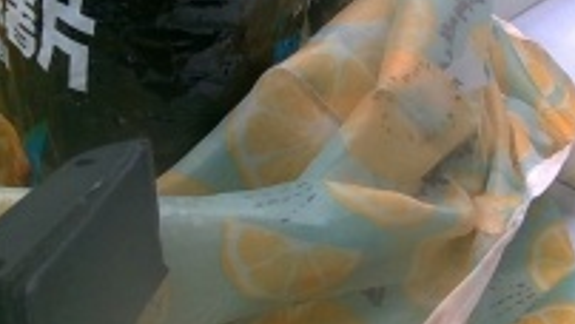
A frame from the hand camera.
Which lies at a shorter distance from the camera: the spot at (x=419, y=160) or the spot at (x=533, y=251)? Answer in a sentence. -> The spot at (x=419, y=160) is closer.
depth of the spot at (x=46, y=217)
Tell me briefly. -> Depth: 7.3 centimetres.
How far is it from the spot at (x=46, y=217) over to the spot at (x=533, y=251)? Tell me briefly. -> 17.4 centimetres
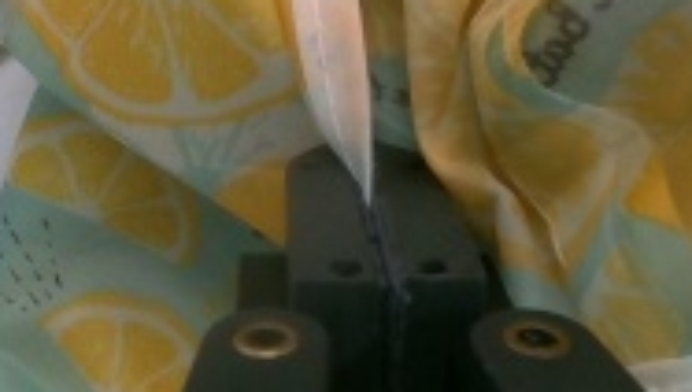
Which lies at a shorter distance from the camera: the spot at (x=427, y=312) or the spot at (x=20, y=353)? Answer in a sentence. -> The spot at (x=427, y=312) is closer.
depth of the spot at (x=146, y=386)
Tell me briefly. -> Depth: 12.7 centimetres.
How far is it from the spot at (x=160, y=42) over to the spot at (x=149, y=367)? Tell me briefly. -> 5.2 centimetres
